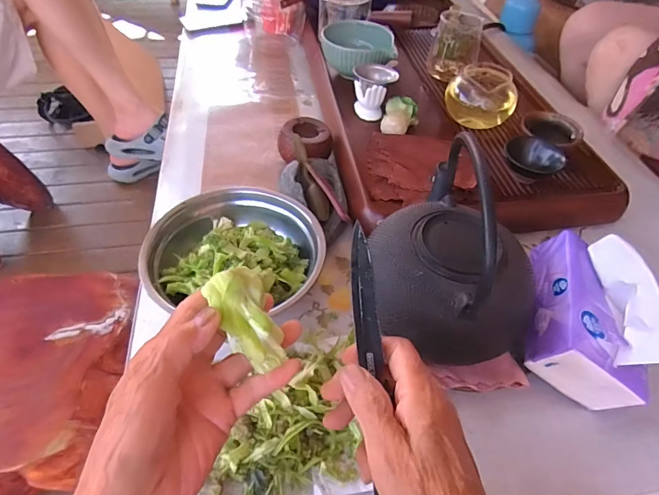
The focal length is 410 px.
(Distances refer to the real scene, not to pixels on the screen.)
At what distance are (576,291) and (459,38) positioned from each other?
503 mm

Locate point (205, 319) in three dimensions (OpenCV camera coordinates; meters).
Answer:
(-0.074, 0.043, 0.247)

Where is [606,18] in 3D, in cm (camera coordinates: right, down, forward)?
(56.2, -46.4, 83.9)

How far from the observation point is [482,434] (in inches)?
15.40

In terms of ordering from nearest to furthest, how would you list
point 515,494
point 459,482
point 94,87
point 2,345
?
point 459,482, point 515,494, point 2,345, point 94,87

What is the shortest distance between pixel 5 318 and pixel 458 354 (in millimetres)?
541

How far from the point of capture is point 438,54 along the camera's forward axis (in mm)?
751

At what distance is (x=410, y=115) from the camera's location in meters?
0.621

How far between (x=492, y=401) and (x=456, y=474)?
0.219m

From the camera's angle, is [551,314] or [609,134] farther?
[609,134]

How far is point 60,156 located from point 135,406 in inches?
50.21

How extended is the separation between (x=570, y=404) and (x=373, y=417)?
0.284m

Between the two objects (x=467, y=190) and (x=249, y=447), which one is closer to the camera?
(x=249, y=447)

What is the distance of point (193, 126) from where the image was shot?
27.55 inches

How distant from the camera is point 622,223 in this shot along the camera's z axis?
578mm

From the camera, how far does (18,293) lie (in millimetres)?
537

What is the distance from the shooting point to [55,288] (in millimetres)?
546

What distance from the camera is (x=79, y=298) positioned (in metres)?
0.548

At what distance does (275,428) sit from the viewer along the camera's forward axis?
0.362m

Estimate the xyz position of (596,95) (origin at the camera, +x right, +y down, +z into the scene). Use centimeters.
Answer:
(51.6, -29.3, 79.8)

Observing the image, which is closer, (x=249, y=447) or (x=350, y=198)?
(x=249, y=447)

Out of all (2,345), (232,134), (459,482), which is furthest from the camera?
(232,134)

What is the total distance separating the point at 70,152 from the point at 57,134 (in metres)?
0.123
